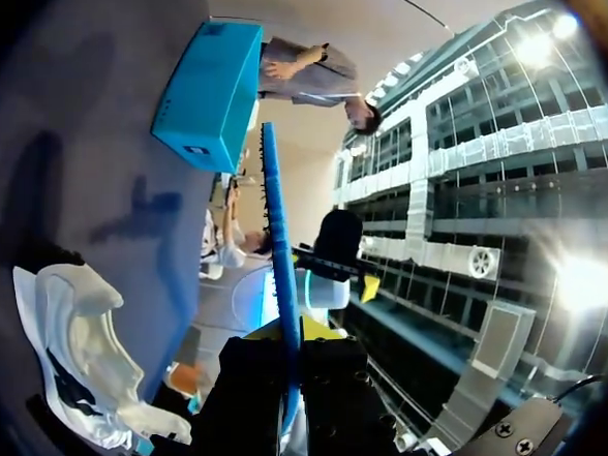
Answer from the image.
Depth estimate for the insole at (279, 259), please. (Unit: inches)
About 3.3 inches.
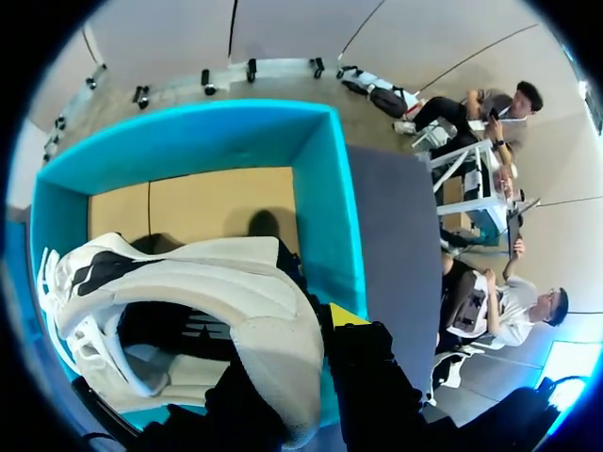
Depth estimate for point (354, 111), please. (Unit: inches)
About 50.2 inches.
